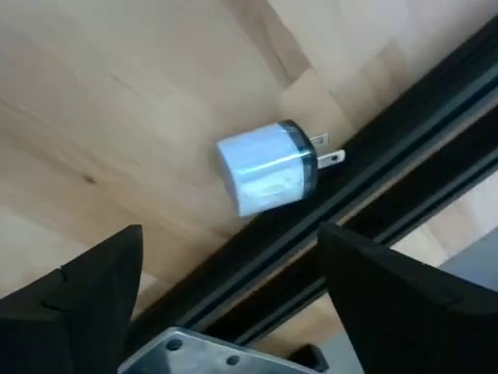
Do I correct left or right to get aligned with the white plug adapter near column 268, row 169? Right, that's it.
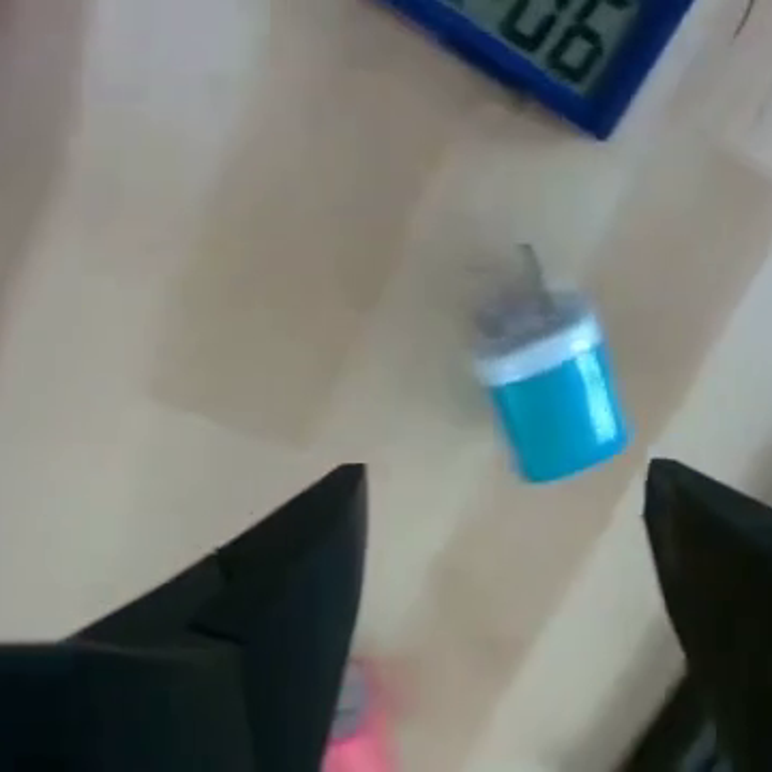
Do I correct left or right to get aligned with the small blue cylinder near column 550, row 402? Right, that's it.
